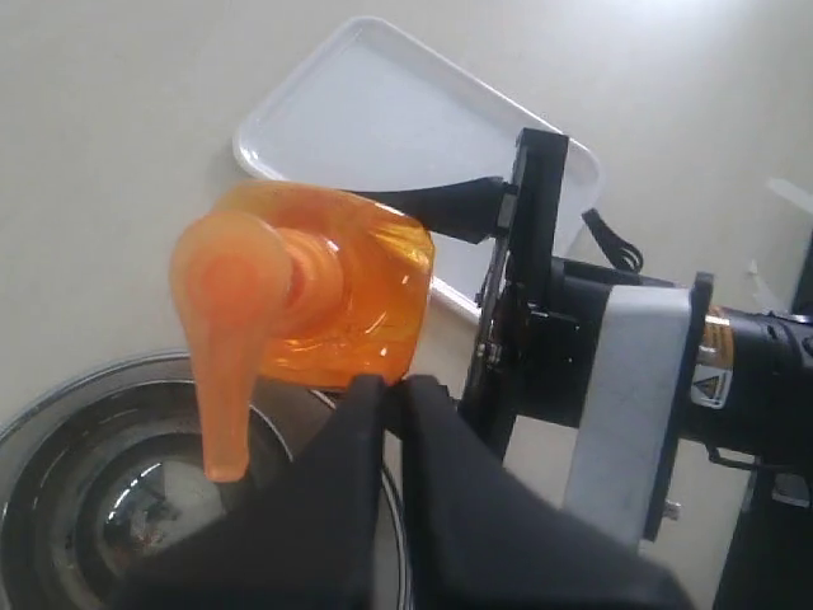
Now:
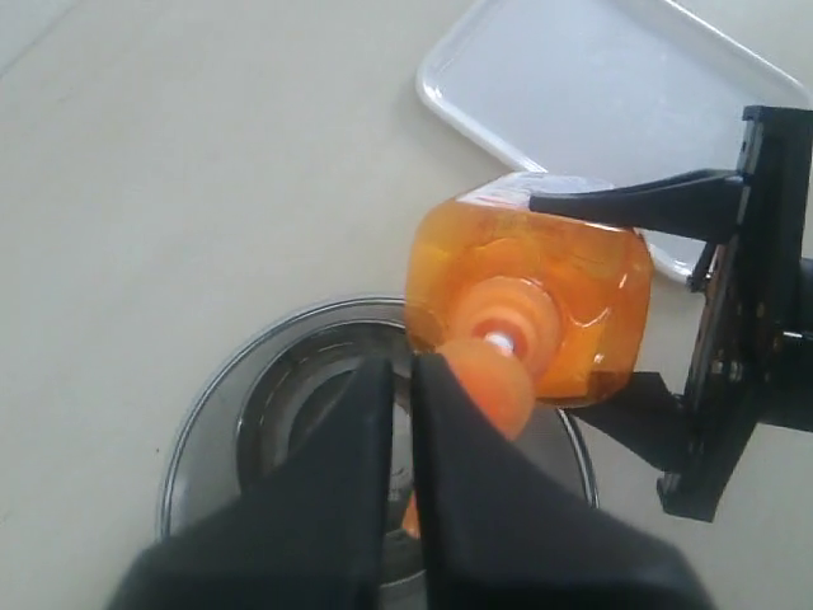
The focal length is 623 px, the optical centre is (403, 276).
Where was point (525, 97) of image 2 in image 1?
[341, 155]
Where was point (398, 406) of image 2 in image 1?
[191, 473]
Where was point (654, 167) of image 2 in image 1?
hidden
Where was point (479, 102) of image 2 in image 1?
[296, 160]
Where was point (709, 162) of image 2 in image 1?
hidden
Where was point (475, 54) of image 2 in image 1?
[291, 114]
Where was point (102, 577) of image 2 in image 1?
out of view
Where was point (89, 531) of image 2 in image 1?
out of view
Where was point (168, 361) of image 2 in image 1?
out of view
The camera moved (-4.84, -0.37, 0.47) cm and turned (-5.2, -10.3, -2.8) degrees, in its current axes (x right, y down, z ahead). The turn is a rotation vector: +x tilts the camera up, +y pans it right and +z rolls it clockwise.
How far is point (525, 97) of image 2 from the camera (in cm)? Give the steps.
Same point in image 1: (341, 155)
Lens distortion: small
Corrected for the turn = (341, 155) rotated by (5.2, 10.3, 2.8) degrees = (461, 95)
Parallax in x = 461 − 525 = -64 px
Pixels from centre = 461 − 403 = 58 px
Depth = (focal length × move right − pixels from centre × move ahead) / parallax = (623 × (-4.84) − 58 × 0.47) / (-64) = (-3015.32 − 27.26) / (-64) = -3042.58 / (-64) = 47.5 cm
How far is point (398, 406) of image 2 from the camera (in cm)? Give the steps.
Same point in image 1: (191, 473)
Lens distortion: small
Corrected for the turn = (191, 473) rotated by (5.2, 10.3, 2.8) degrees = (306, 398)
Parallax in x = 306 − 398 = -92 px
Pixels from centre = 306 − 403 = -97 px
Depth = (focal length × move right − pixels from centre × move ahead) / parallax = (623 × (-4.84) − (-97) × 0.47) / (-92) = (-3015.32 − (-45.59)) / (-92) = -2969.73 / (-92) = 32.3 cm
